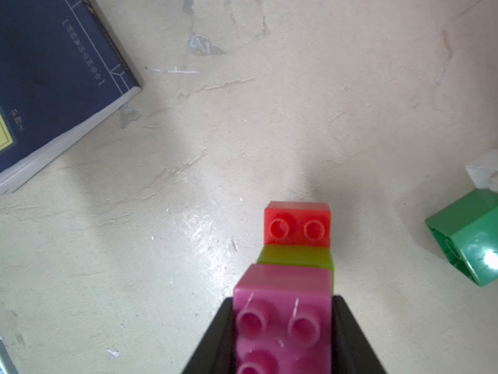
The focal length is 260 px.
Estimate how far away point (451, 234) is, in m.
0.14
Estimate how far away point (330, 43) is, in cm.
17.4
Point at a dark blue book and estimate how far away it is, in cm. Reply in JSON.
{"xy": [24, 75], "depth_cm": 18.1}
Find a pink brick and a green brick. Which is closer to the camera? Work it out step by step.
Pink brick: at (282, 299), depth ≈ 8.3 cm
Green brick: at (486, 236), depth ≈ 14.0 cm
Comparison: 8.3 < 14.0
Closer: pink brick
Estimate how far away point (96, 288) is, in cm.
19.7
